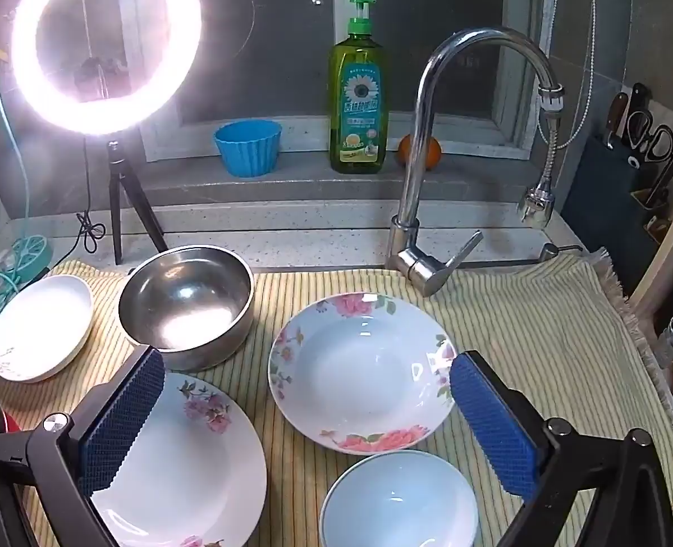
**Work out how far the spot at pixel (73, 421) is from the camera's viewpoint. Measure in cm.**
Maybe 5.9 cm.

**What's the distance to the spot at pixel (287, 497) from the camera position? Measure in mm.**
Depth: 242 mm.

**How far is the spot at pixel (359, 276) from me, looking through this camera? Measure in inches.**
17.2 in.

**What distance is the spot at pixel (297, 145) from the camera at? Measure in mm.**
It's about 597 mm away.

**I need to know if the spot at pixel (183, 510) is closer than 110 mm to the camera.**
No.

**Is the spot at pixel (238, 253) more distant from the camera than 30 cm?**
Yes.

